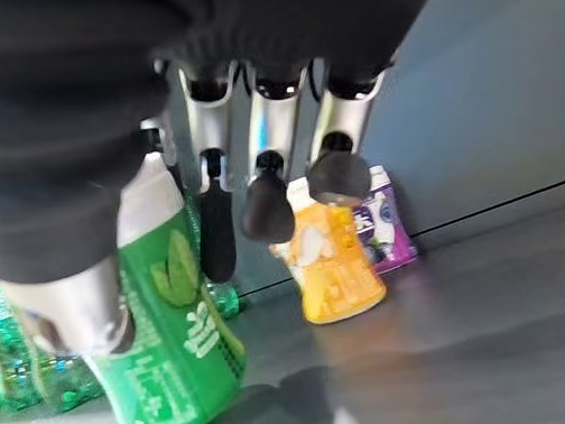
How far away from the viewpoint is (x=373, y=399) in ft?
0.321

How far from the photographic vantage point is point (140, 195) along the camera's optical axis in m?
0.097

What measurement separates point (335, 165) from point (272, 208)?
0.080 feet

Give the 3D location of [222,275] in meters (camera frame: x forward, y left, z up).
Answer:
(0.118, 0.021, -0.022)

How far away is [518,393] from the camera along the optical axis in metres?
0.079

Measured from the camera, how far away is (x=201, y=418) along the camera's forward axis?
0.325ft

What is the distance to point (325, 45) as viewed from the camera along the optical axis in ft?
0.257

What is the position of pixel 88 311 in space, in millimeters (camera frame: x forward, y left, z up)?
(70, 42, -21)

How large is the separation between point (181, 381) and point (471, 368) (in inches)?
3.13

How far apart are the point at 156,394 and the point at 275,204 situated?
7.1cm

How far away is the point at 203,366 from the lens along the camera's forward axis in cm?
10.2

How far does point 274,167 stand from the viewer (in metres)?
0.138

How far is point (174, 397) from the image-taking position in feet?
0.320

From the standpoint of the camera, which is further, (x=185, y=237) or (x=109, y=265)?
(x=185, y=237)

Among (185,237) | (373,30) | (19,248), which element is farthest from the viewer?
(185,237)

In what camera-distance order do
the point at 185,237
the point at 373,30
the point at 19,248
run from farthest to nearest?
the point at 185,237 → the point at 373,30 → the point at 19,248

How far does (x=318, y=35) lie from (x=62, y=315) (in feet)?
0.253

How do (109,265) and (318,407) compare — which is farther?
(318,407)

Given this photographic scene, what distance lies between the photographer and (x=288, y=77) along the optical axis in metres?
0.120

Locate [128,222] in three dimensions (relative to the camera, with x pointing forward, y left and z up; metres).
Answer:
(0.094, 0.043, -0.003)

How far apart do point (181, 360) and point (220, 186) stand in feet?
0.201

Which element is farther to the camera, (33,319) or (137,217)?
(137,217)
